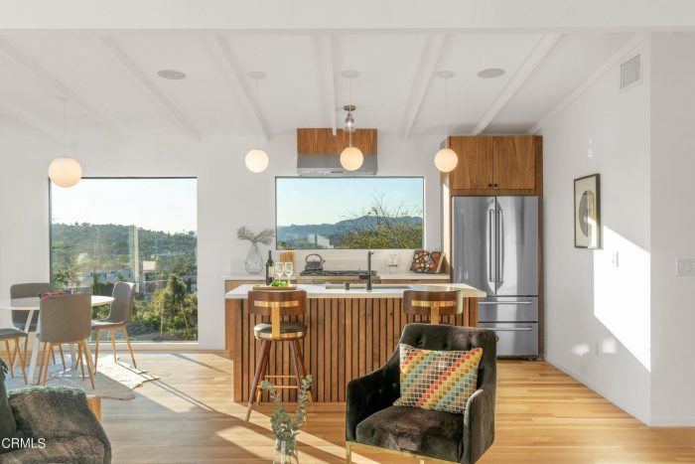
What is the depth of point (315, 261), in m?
6.961
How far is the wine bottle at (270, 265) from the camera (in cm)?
489.1
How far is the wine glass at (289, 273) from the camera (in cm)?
439.6
